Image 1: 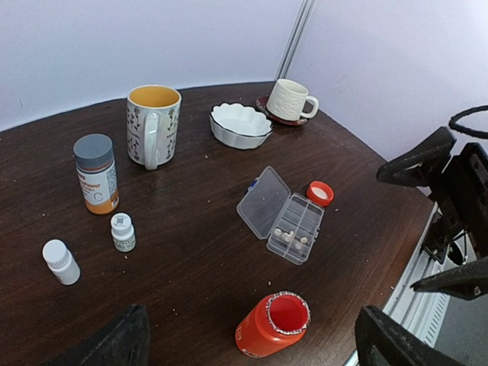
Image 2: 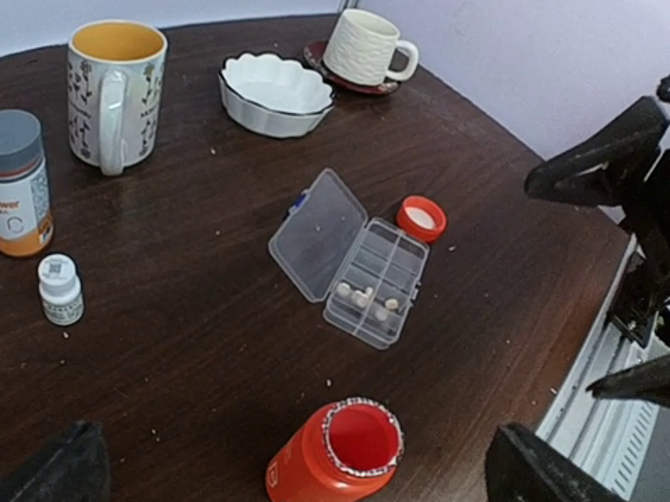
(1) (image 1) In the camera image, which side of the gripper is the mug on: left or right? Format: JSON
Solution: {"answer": "left"}
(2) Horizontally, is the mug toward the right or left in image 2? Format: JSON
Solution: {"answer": "left"}
